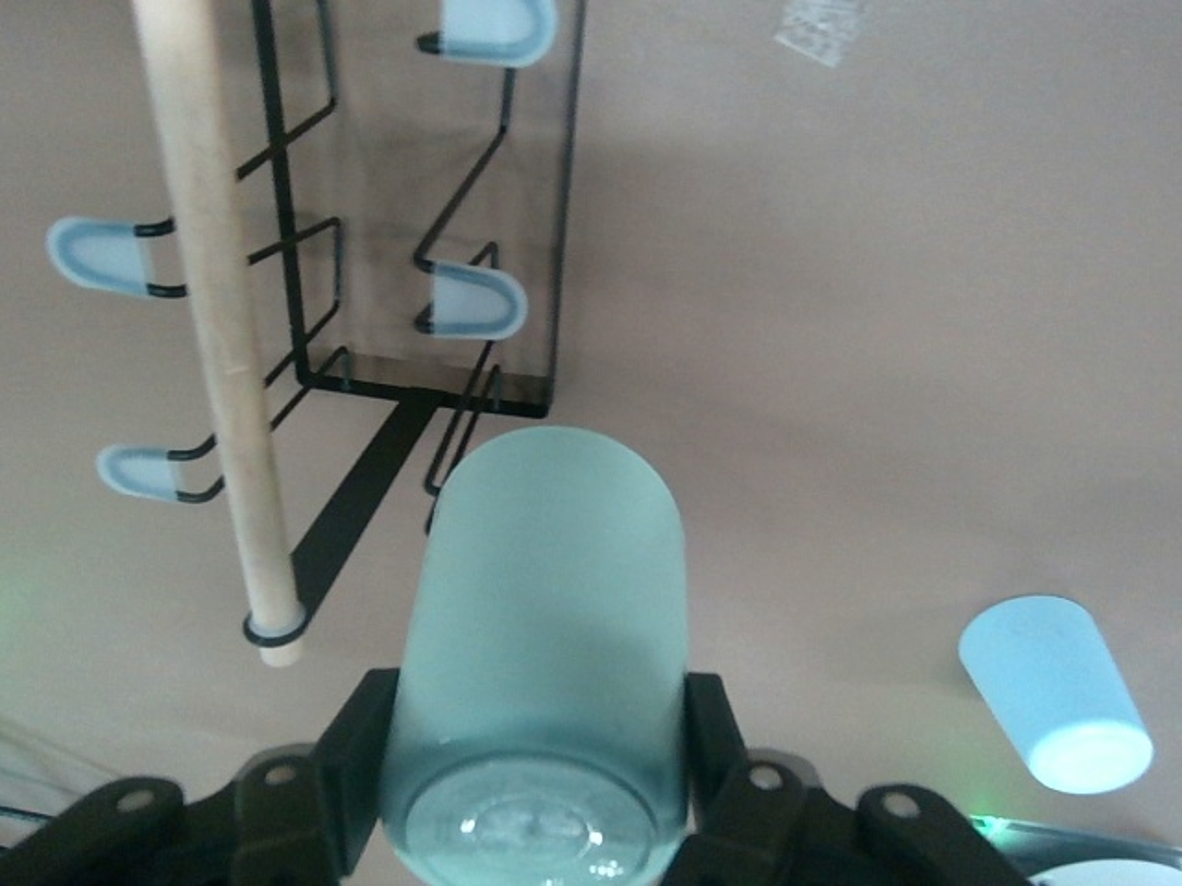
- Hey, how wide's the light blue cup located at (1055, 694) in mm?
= 69
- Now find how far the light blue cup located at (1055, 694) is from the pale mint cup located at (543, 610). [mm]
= 347
